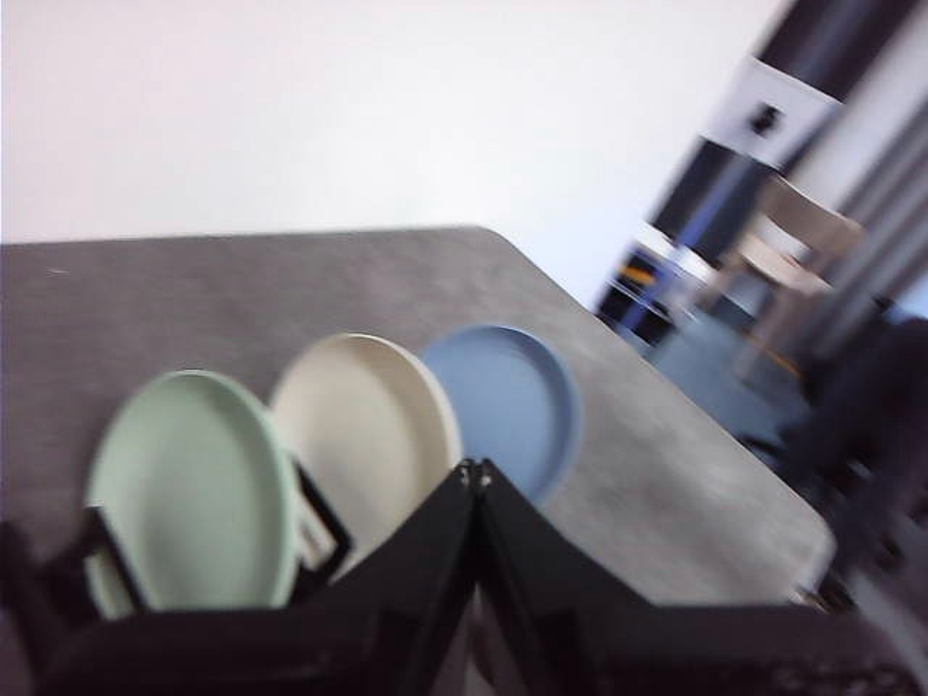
The lateral shift required before the jaws line up with the green plate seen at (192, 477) is 0.19 meters left.
In the pointing direction, the distance still to close between the jaws and the green plate is 0.27 meters.
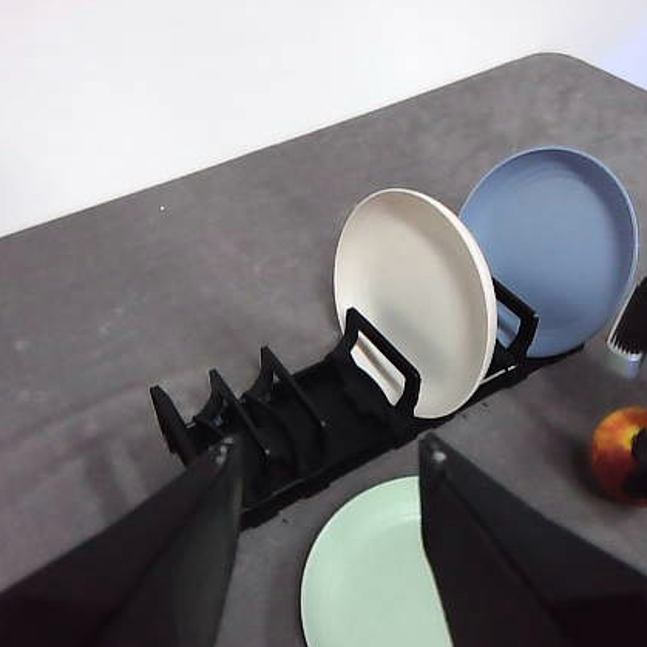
The lateral shift required before the jaws line up with the green plate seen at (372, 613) is 0.03 meters right.
In the pointing direction, the distance still to close between the jaws and the green plate is 0.29 meters.
